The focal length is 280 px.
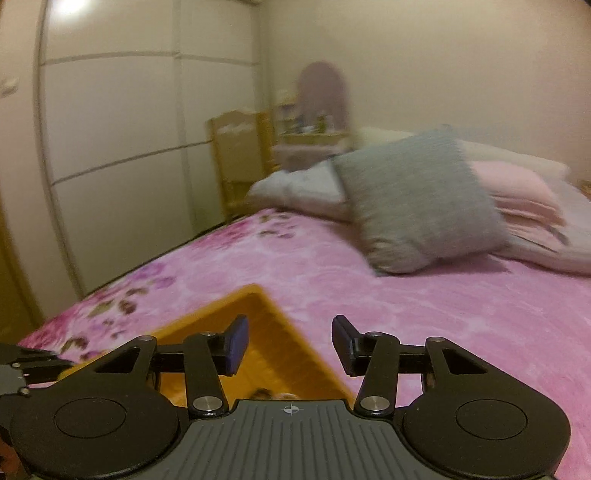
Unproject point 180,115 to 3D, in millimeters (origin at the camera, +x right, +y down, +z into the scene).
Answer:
(-732, -805, 1597)

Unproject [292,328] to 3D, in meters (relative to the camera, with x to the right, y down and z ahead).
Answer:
(-0.003, 0.106, 0.330)

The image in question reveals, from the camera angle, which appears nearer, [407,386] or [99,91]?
[407,386]

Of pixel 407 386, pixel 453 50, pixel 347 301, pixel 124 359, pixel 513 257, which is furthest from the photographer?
pixel 453 50

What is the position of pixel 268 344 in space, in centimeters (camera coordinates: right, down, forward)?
(-3.5, 13.3, 34.6)

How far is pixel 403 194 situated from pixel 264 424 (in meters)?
0.684

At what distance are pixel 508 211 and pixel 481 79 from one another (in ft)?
4.440

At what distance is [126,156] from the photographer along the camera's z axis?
133.8cm

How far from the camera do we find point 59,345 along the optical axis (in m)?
0.381

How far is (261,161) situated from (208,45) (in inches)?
44.58

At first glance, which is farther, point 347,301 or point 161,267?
point 161,267

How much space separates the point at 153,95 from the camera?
54.63 inches

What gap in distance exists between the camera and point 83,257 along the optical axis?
1.210 m

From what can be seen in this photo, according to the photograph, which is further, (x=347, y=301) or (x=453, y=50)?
(x=453, y=50)

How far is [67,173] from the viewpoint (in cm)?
105.3

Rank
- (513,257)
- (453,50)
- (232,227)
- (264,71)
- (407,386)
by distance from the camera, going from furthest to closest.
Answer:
1. (264,71)
2. (453,50)
3. (232,227)
4. (513,257)
5. (407,386)

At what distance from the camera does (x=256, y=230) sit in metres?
0.910

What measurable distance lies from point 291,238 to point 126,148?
3.820ft

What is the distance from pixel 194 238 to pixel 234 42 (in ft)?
5.130

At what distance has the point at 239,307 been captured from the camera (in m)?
0.331

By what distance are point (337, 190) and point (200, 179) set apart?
1.208 meters

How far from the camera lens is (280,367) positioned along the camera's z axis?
340 mm

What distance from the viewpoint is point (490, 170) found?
0.729m
